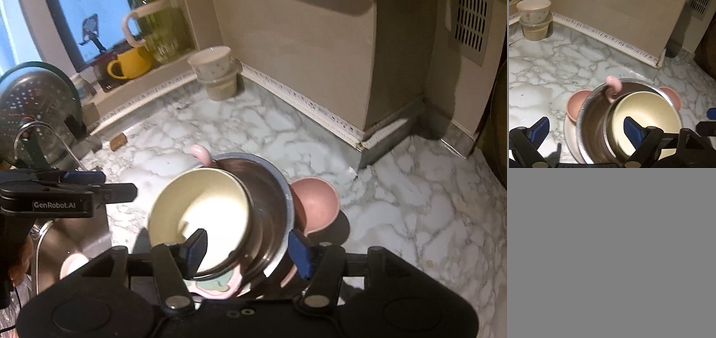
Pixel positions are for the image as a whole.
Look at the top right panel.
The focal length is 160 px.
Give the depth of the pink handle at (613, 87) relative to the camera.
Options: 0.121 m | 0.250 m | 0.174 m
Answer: 0.250 m
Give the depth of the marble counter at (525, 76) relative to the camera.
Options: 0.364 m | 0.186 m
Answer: 0.364 m
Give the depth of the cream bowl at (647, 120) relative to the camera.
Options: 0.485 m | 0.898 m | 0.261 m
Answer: 0.261 m
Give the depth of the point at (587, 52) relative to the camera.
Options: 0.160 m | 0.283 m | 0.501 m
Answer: 0.501 m
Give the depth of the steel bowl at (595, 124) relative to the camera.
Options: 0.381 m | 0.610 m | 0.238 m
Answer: 0.238 m
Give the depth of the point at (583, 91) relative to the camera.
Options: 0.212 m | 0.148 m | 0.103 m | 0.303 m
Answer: 0.303 m
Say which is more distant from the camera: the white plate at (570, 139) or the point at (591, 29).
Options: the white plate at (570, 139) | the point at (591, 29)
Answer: the point at (591, 29)
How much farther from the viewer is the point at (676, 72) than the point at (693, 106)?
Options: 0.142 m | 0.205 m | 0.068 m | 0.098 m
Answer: 0.098 m
